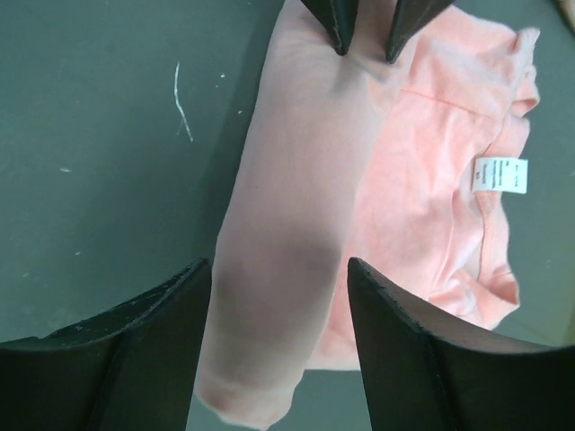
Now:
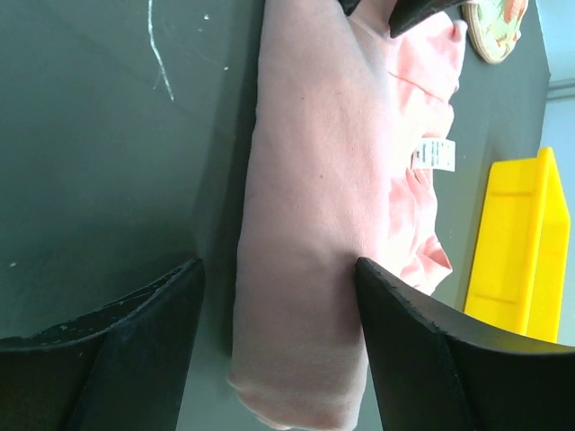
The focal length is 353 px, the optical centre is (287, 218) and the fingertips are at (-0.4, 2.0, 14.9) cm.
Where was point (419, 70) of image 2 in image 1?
[456, 90]
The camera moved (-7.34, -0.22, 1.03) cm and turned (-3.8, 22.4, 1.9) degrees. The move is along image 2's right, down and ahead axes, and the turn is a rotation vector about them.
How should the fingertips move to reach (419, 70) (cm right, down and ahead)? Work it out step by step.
Match in image 1: (456, 90)
Lens distortion: small
With the camera's turn undone = (456, 90) rotated by (3.8, -22.4, -1.9) degrees = (305, 74)
Shift in x = 305 - 419 = -114 px
Pixels from centre = 305 - 287 = 18 px
Depth = (focal length * move right - pixels from centre * move ahead) / shift = (353 * (-7.34) - 18 * 1.03) / (-114) = (-2591.02 - 18.54) / (-114) = -2609.56 / (-114) = 22.9 cm
Right of the camera = (x - centre x) * depth / focal length = (419 - 287) * 22.9 / 353 = 8.6 cm
Down from the camera = (y - centre y) * depth / focal length = (70 - 218) * 22.9 / 353 = -9.6 cm
Offset = (right, down, depth) - fingertips = (8.6, -9.6, 22.9) - (-0.4, 2.0, 14.9) = (9.0, -11.6, 8.0) cm
Is that point where the fingertips would close? no
